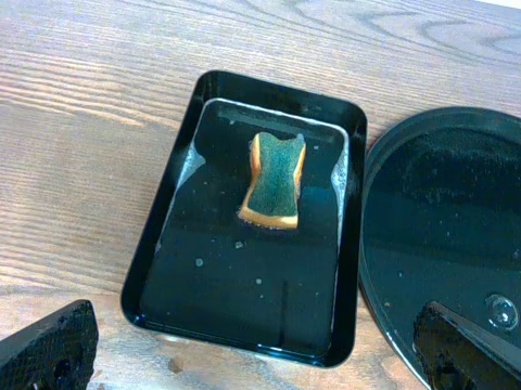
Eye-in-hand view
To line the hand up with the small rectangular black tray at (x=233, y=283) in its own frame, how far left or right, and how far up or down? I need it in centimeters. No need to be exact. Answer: left 2; down 14
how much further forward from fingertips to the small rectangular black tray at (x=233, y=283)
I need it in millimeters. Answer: 181
